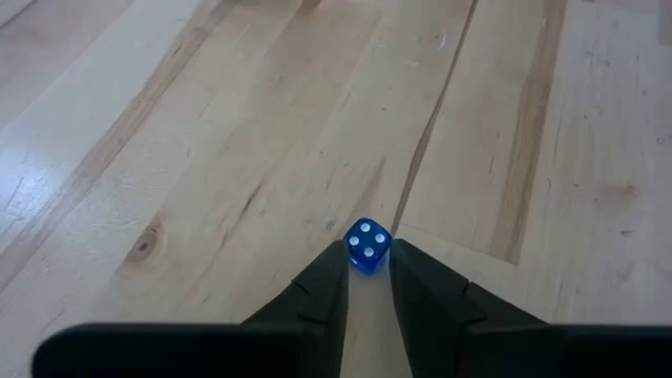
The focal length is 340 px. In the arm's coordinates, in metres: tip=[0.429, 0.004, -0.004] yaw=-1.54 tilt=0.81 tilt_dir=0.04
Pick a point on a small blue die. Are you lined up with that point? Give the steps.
Small blue die: pixel (366, 245)
Spot straight below the gripper: (369, 253)
Error right in the image ≈ -0.001 m
Error up in the image ≈ 0.003 m
Image right, in the arm's axes = (cos(yaw), sin(yaw)) = (cos(-1.54), sin(-1.54)) = (0.031, -1.000)
Image up, in the arm's axes = (-sin(yaw), cos(yaw)) = (1.000, 0.031)
Move = error right * image right + error up * image up = -0.001 * (0.031, -1.000) + 0.003 * (1.000, 0.031) = (0.003, 0.001) m
New position = tip + move = (0.429, 0.004) + (0.003, 0.001) = (0.432, 0.005) m
Distance to move = sqrt(0.003^2 + 0.001^2) = 0.003 m
Lined up (within 0.02 m)? 0.003 < 0.02, so yes
